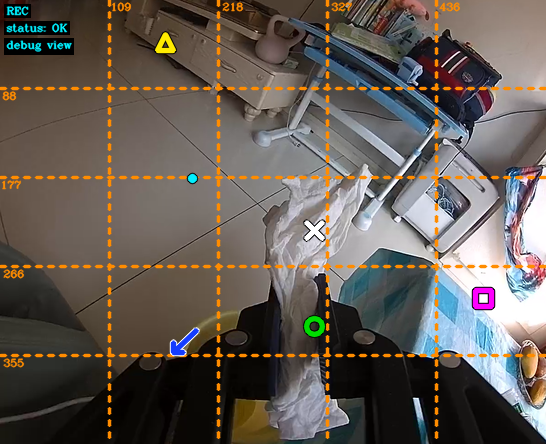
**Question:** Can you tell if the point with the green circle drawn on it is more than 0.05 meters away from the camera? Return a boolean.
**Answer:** true

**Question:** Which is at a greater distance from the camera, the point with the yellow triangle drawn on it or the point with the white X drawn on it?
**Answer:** point with the yellow triangle drawn on it

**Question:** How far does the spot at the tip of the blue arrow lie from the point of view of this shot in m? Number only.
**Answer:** 0.553

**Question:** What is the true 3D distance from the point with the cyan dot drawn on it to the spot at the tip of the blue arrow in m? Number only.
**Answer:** 0.591

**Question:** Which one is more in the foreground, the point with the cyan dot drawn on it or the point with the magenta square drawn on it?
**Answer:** point with the cyan dot drawn on it

